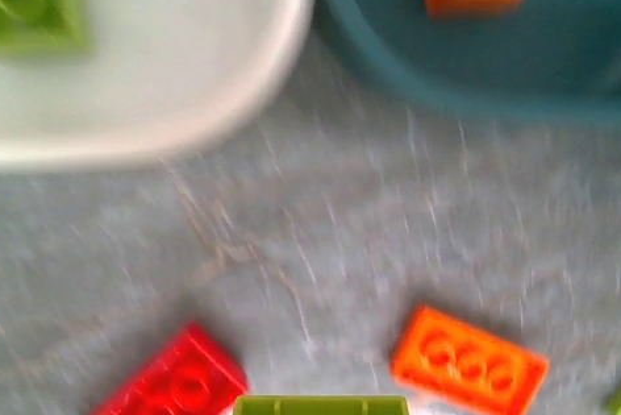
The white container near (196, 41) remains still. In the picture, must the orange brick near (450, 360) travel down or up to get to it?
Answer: up
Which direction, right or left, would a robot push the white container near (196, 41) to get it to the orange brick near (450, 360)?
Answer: right
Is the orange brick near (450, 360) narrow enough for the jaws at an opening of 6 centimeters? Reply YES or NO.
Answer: YES
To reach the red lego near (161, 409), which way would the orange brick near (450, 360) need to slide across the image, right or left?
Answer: left
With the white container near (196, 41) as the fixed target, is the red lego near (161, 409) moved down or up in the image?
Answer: up
